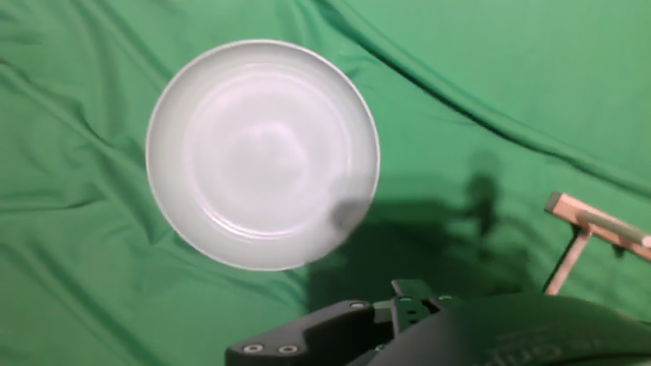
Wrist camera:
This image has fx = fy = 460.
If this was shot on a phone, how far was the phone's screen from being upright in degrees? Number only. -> 82
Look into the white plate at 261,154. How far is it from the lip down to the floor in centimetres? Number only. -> 1.9
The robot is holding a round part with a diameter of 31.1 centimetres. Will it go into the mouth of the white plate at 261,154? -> Nope.
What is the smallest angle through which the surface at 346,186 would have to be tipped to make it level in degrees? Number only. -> 17
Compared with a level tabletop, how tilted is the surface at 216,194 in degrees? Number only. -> 6
